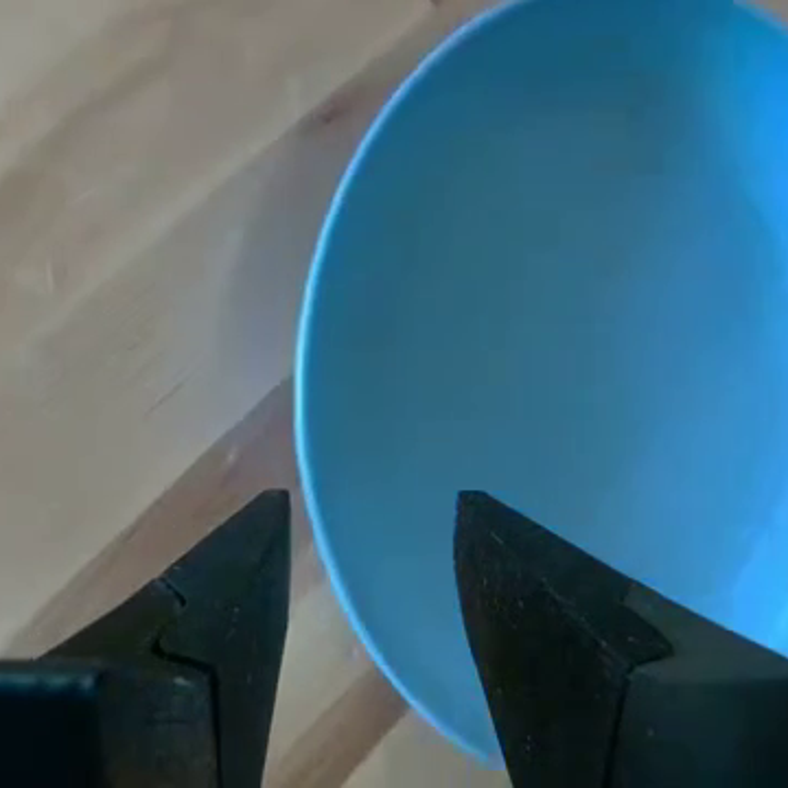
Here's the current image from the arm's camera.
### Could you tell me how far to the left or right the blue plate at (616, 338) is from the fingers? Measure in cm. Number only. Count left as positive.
-7.4

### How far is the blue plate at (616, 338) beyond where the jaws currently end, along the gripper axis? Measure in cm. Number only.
9.9

